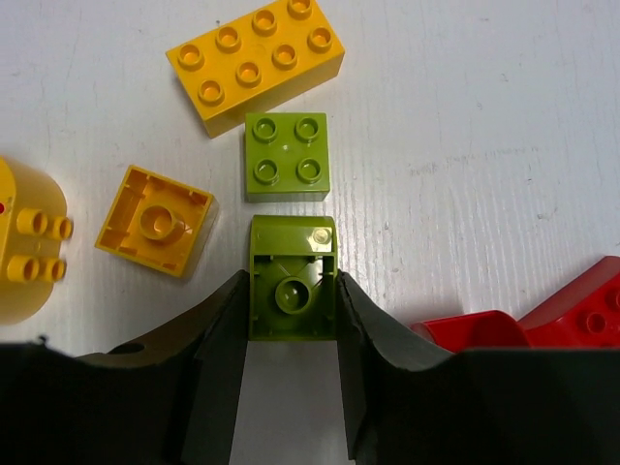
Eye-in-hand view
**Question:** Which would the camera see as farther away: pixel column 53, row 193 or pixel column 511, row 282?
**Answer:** pixel column 511, row 282

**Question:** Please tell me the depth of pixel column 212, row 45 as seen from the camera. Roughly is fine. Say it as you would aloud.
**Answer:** one hundred forty-five millimetres

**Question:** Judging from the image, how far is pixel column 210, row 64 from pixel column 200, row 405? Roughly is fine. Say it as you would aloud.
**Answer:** one hundred twenty-three millimetres

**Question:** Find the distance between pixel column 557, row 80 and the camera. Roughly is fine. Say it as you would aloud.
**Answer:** one hundred eighty-one millimetres

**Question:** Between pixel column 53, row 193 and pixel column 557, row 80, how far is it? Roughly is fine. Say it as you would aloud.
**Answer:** two hundred twenty-nine millimetres

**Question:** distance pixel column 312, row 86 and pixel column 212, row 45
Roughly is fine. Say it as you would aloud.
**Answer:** forty-four millimetres

